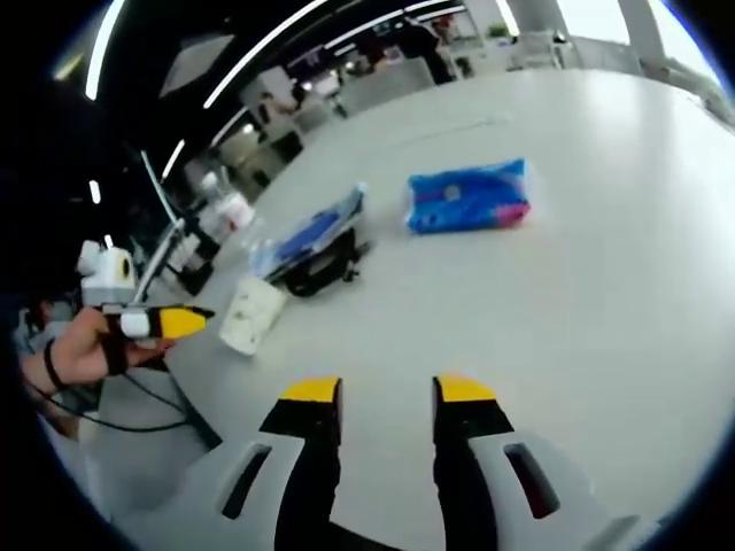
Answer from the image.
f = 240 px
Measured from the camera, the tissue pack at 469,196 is 23.8 centimeters away.
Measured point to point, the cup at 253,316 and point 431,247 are 19.7 centimeters apart.
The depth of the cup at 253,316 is 23.0 centimeters.
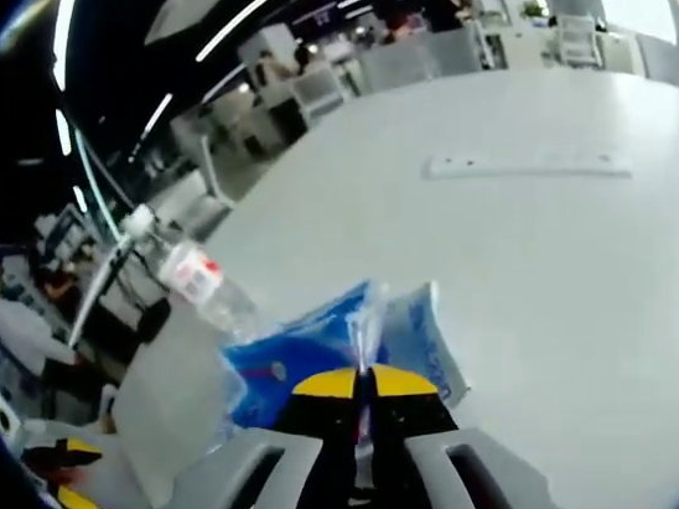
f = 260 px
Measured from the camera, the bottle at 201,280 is 23.2 centimeters away.
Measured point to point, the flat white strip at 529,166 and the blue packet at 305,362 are 31.9 centimeters apart.
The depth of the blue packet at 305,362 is 14.5 centimeters.
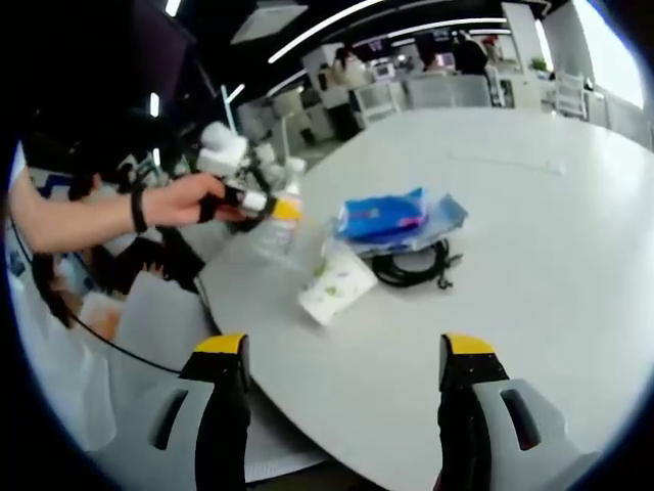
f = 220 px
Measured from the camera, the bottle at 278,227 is 48.5 centimeters away.
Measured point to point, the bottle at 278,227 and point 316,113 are 389.2 centimeters apart.
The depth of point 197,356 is 7.3 centimeters.
